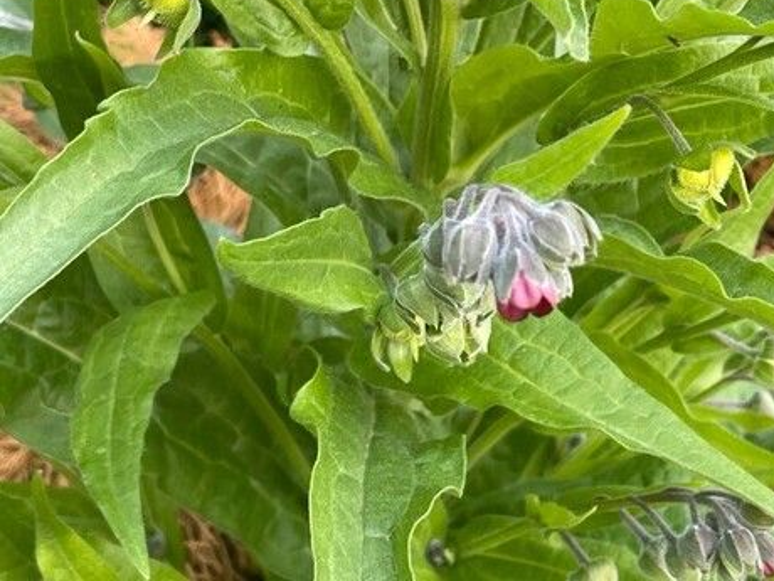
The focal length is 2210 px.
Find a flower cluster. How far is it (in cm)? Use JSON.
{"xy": [482, 273], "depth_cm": 31.8}
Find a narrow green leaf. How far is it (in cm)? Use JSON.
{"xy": [128, 406], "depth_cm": 35.8}
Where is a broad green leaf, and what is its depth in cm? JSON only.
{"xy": [591, 403], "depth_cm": 34.0}
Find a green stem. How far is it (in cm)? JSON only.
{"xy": [327, 51], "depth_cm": 36.5}
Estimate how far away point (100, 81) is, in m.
0.385
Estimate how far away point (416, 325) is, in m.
0.343
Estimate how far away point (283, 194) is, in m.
0.401
